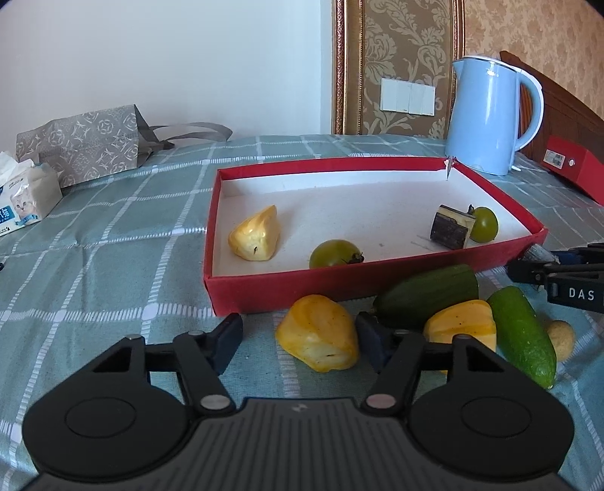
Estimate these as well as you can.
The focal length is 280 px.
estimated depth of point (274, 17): 0.55 m
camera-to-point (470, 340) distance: 0.08 m
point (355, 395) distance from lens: 0.13 m
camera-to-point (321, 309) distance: 0.14 m
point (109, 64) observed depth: 0.52 m
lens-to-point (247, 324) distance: 0.17 m
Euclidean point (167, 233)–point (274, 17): 0.67 m
